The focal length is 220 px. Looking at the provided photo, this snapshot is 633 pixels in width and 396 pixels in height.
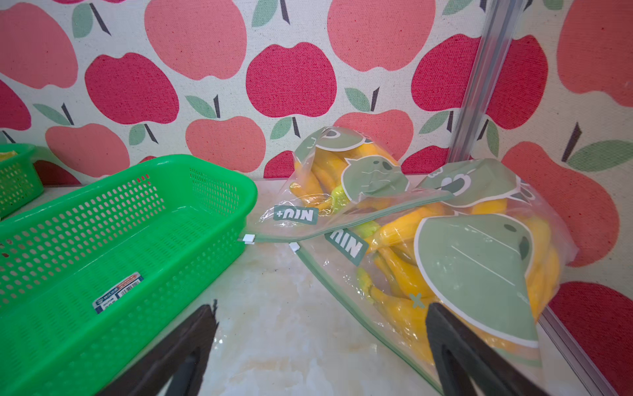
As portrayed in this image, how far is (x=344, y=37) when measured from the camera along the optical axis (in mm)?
405

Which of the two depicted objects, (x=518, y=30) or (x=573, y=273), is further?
(x=518, y=30)

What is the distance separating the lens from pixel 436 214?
8.85 inches

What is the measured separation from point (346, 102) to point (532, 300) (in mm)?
400

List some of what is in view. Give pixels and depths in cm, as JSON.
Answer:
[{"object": "empty green basket", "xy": [211, 168], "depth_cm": 38.0}]

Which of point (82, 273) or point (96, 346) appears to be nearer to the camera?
point (96, 346)

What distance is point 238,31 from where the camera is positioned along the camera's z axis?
404 mm

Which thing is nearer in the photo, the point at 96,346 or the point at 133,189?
the point at 96,346

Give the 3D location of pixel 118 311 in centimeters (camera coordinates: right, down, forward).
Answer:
(-17.3, 9.7, 19.4)

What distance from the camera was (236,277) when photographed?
324 millimetres

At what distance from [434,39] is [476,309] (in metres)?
0.427

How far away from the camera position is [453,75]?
0.431 meters

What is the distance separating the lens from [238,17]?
0.393 meters

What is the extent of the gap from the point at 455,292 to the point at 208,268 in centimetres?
27.8

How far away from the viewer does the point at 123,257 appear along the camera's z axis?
1.178ft

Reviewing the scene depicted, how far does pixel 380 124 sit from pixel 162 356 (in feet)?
1.619

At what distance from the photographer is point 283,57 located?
424 millimetres

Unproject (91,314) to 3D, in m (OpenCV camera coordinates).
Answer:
(-0.291, 0.147, 0.286)
